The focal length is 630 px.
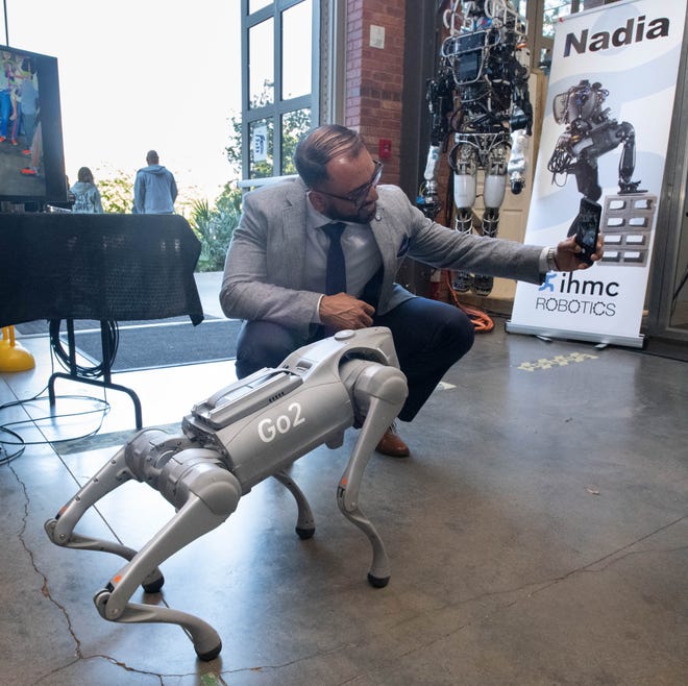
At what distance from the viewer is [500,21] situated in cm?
339

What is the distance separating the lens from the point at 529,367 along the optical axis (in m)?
3.33

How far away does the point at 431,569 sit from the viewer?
1428 millimetres

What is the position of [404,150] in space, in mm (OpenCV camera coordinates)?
(453, -1430, 4691)

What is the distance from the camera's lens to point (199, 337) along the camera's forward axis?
13.2 feet

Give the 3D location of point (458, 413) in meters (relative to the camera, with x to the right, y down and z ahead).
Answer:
(0.46, 0.28, 2.55)

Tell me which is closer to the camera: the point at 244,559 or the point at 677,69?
the point at 244,559

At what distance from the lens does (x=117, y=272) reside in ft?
7.24

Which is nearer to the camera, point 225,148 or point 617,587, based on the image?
point 617,587

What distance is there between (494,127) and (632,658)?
3018 millimetres

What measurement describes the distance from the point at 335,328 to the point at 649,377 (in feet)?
7.06

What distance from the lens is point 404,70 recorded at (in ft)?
15.0

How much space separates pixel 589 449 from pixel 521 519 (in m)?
0.65

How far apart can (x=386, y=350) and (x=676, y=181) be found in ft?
10.5

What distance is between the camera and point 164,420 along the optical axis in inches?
97.0

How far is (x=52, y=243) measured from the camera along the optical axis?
2.07m

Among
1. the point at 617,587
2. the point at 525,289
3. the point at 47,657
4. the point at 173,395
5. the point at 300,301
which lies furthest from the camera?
the point at 525,289

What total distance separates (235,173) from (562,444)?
265 inches

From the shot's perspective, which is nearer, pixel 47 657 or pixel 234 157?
pixel 47 657

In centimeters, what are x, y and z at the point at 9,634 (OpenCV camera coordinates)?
(-63, 55, 119)

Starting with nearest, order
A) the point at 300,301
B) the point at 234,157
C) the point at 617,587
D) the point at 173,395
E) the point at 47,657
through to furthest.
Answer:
the point at 47,657 < the point at 617,587 < the point at 300,301 < the point at 173,395 < the point at 234,157

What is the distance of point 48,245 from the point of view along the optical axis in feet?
6.78

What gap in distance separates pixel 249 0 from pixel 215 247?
3.60m
